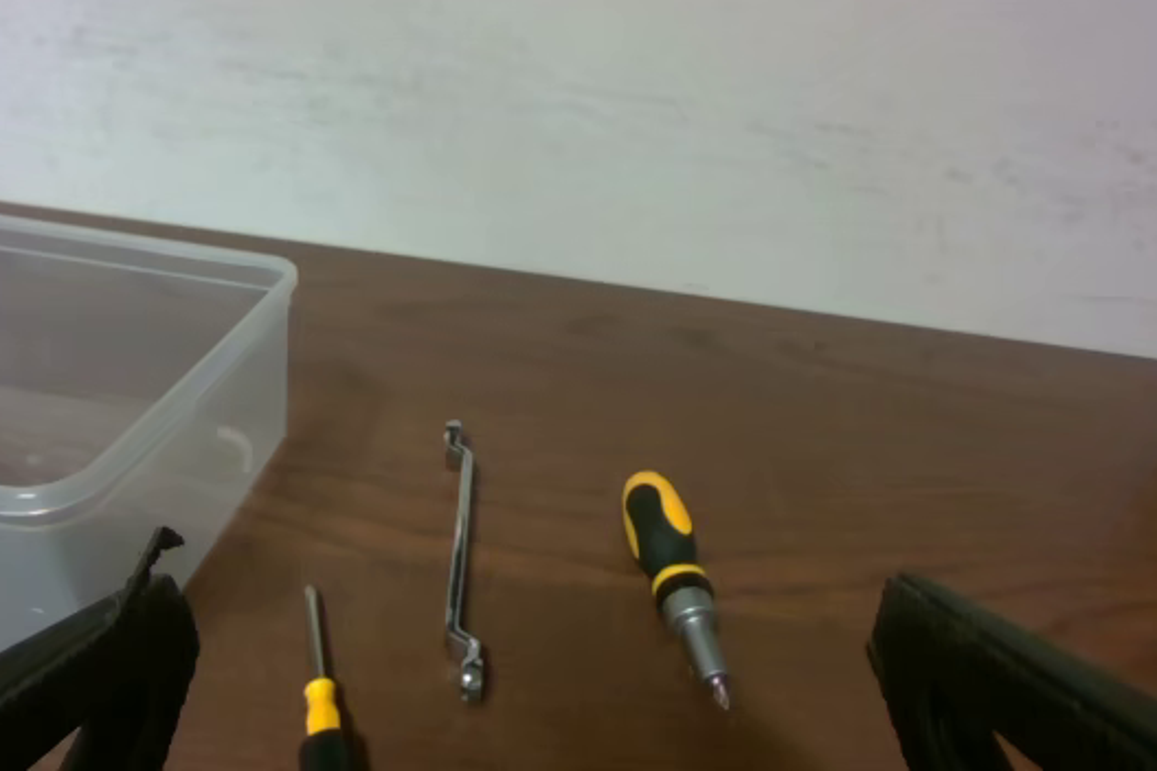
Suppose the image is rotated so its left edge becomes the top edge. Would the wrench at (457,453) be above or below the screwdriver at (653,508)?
above

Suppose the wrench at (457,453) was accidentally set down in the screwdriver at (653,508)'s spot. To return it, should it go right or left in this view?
left

